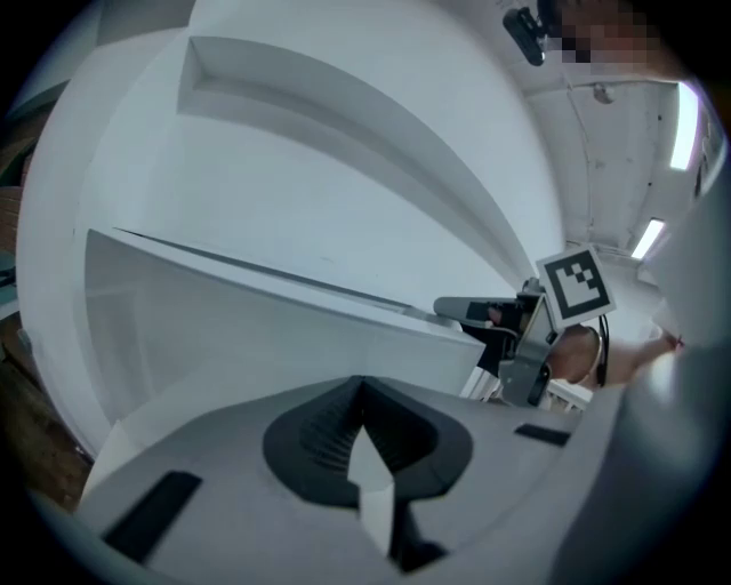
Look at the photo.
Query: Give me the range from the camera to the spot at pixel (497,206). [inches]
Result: Somewhere near 22.8 inches.
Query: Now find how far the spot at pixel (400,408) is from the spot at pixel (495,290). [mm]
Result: Estimated: 1370 millimeters.
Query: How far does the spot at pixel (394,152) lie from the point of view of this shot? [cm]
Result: The camera is 49.6 centimeters from the spot at pixel (394,152).
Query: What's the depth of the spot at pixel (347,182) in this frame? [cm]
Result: 46.0 centimeters.
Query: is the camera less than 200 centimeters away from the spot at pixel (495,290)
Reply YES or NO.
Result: YES
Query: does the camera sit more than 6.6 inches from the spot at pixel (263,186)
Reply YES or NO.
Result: YES
